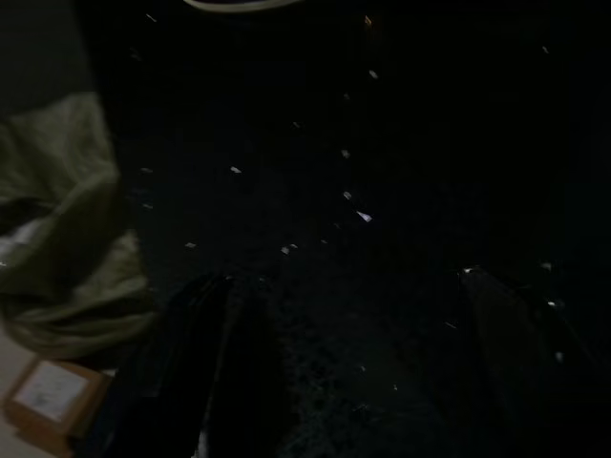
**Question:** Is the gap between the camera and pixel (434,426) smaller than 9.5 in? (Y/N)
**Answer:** Y

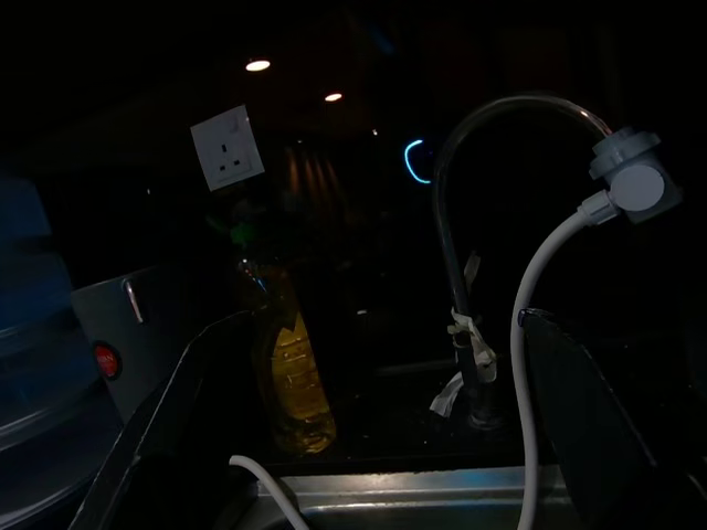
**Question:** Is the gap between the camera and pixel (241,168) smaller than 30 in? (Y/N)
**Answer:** Y

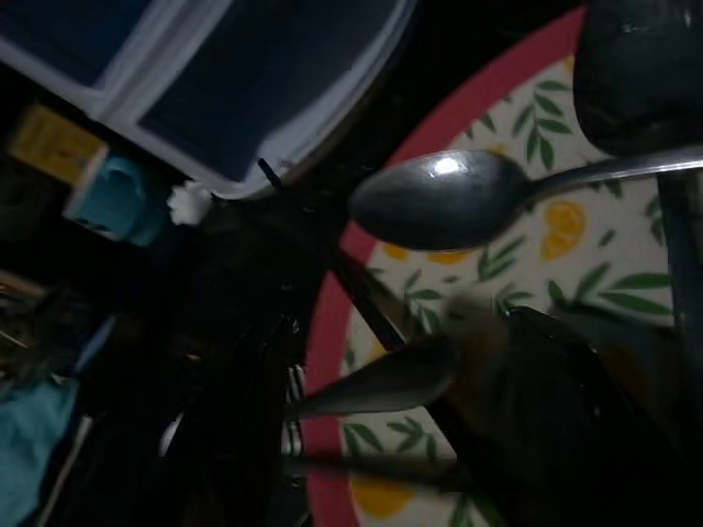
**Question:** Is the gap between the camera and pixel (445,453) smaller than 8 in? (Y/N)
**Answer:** Y

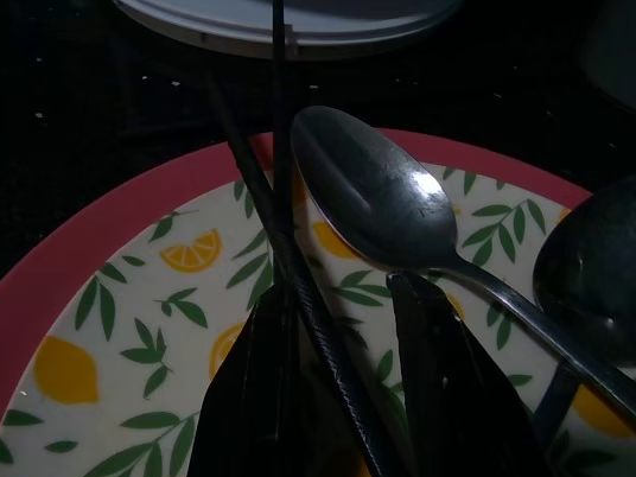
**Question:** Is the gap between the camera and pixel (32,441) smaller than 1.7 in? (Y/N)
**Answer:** N

